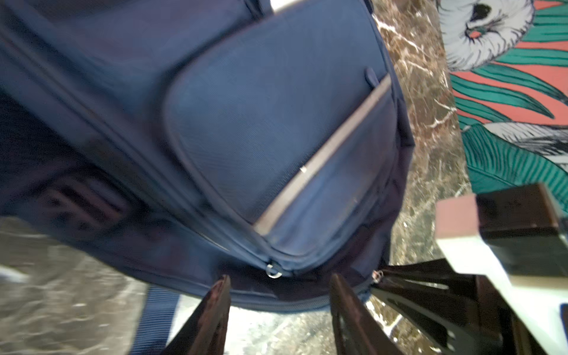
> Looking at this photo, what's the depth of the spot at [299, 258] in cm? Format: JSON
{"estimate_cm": 15.3}
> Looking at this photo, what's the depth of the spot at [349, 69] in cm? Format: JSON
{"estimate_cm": 19.7}
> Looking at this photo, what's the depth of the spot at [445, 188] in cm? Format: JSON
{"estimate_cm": 42.9}
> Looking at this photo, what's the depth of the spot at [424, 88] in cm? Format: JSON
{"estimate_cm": 42.3}
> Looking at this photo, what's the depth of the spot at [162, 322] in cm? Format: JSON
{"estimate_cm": 15.2}
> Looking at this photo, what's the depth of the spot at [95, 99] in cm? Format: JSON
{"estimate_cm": 9.7}
